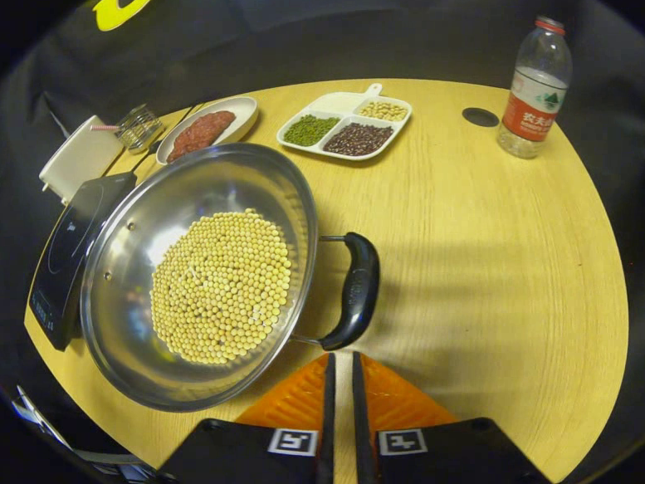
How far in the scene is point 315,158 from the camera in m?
0.31

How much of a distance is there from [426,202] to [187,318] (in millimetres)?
261

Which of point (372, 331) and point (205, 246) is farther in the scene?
point (205, 246)

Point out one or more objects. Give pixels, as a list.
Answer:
- water bottle [535,90]

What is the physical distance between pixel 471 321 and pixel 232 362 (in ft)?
0.63

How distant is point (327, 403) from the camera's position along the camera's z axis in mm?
88

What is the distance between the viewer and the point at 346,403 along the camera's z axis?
0.520 feet

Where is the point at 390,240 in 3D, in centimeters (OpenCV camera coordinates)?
(6.0, -0.2, 22.9)

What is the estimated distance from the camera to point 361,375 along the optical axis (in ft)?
0.36

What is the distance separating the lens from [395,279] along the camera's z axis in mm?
209

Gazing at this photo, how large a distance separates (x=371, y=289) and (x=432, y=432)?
0.281 ft

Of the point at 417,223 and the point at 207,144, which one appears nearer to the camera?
the point at 417,223

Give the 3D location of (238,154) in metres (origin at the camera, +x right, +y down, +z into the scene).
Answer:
(-0.083, -0.097, 0.239)

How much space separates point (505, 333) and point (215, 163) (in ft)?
1.06

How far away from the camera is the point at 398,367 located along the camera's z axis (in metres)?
0.17

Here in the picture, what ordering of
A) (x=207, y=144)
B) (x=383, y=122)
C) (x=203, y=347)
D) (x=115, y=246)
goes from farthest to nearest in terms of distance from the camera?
(x=207, y=144) > (x=383, y=122) > (x=115, y=246) > (x=203, y=347)

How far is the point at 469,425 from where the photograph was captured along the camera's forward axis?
56 millimetres

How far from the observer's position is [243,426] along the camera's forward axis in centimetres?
6.5
